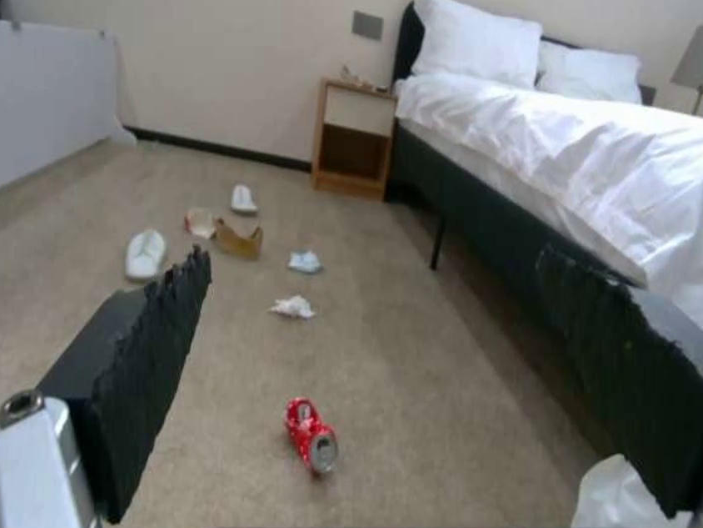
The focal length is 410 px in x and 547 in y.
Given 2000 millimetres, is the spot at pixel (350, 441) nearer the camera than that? yes
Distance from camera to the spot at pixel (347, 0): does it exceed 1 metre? yes
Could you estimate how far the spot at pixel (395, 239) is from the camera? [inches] The distance between the lens and the spot at pixel (395, 239) is 72.0 inches.
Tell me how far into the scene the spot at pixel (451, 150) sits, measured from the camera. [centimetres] The depth of the spot at pixel (451, 150) is 153.9 centimetres.
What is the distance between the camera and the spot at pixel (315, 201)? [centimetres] From the viewpoint of this photo, the spot at pixel (315, 201) is 204.7 centimetres away.
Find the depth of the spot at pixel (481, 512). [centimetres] In camera coordinates, the spot at pixel (481, 512) has a depth of 73.2 centimetres.
